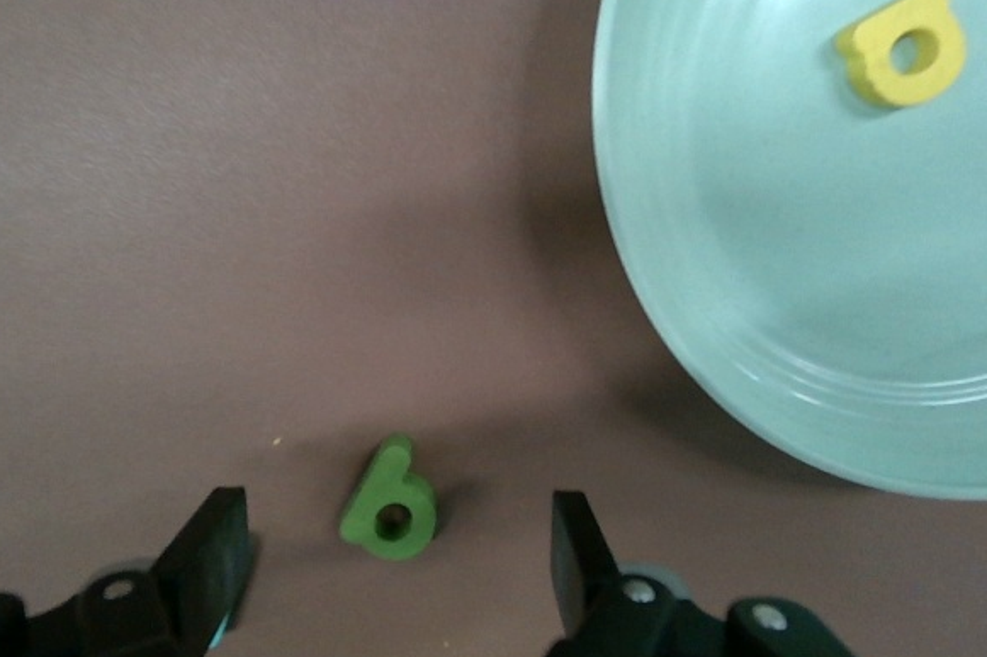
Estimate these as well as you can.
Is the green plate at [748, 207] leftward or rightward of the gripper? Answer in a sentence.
To grasp the green plate at [748, 207], the jaws have to slide right.

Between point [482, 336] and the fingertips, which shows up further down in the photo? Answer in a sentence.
In the photo, the fingertips appear further down.

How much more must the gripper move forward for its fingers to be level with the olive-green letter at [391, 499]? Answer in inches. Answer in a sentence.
Projected onto the approach axis, the distance from the fingertips to the olive-green letter at [391, 499] comes to 0.6 inches.

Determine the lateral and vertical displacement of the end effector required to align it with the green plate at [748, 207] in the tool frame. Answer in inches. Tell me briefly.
Move 3.5 inches right and 3.0 inches up.

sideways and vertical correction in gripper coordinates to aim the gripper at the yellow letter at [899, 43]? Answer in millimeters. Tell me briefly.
You'd move 122 millimeters right and 117 millimeters up.

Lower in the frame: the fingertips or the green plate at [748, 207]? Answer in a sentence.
The fingertips are lower in the frame.

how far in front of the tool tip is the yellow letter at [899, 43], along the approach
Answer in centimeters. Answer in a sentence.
Moving straight along its axis, the tool tip reaches the level of the yellow letter at [899, 43] after 0.8 centimeters.

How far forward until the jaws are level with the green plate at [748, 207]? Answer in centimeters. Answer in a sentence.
The gripper's remaining advance to be level with the green plate at [748, 207] is 1.3 centimeters.

